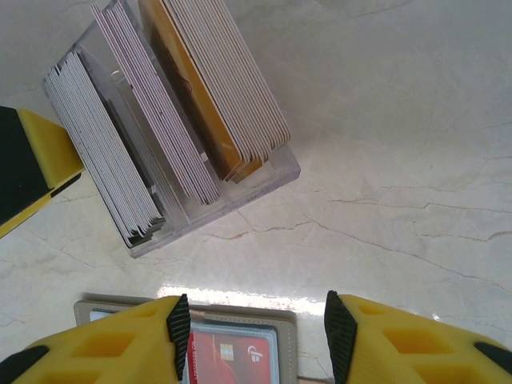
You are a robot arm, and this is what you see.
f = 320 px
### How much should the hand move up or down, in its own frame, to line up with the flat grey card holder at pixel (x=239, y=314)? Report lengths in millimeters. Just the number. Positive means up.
-87

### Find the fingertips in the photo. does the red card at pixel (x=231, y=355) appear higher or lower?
lower

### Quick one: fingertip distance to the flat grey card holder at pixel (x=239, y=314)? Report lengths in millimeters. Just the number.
118

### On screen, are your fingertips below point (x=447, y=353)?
no

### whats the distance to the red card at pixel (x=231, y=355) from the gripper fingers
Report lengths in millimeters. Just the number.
124

